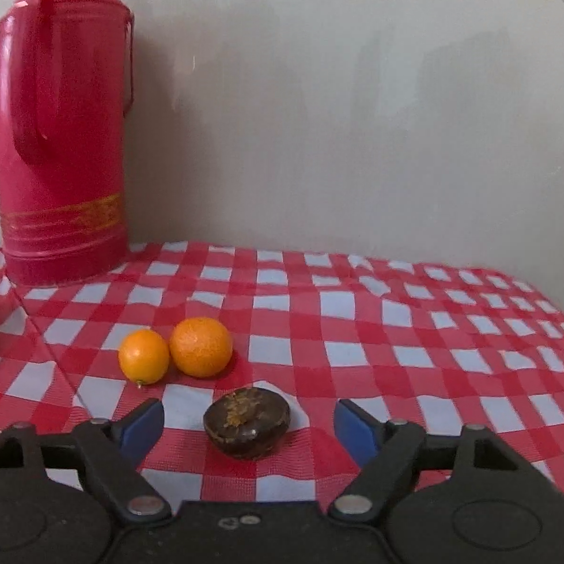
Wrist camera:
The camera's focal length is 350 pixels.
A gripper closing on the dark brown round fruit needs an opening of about 0.040 m.
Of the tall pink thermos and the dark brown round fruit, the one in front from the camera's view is the dark brown round fruit.
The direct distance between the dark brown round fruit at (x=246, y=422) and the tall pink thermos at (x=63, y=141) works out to 0.280 m.
